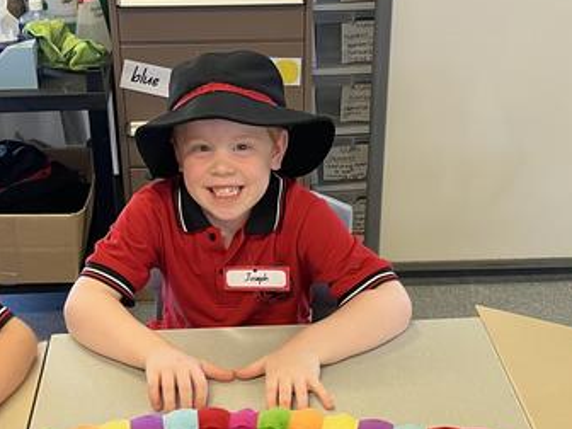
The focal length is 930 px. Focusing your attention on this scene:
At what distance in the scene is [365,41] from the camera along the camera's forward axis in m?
2.62

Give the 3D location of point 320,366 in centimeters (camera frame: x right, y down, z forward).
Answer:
(5, 20, 122)

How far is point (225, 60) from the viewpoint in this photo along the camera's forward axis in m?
1.36

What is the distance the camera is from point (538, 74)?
2.58 metres

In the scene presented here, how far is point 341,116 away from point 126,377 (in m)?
1.65

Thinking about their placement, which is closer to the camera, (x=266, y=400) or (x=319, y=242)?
(x=266, y=400)

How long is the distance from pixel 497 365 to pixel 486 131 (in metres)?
1.51

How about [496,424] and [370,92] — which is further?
[370,92]

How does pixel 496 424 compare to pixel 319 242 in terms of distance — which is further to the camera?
pixel 319 242

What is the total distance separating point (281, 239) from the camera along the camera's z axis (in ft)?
4.83

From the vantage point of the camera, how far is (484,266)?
9.42 ft

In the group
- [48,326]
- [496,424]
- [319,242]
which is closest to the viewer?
[496,424]

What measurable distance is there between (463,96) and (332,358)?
5.01 feet

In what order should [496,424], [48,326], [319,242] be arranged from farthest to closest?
1. [48,326]
2. [319,242]
3. [496,424]

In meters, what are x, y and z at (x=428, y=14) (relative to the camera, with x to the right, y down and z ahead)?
(0.38, -0.53, 2.49)

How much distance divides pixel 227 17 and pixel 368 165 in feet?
2.25

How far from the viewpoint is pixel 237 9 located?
2.22m

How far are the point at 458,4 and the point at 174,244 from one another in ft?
4.37

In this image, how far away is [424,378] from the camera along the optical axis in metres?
1.20

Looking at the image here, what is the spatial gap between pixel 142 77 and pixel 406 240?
0.99m

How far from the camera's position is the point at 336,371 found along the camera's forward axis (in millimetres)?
1219

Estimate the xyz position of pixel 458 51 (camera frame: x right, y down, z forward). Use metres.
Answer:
(0.47, -0.44, 2.54)

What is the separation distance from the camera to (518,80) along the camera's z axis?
259cm
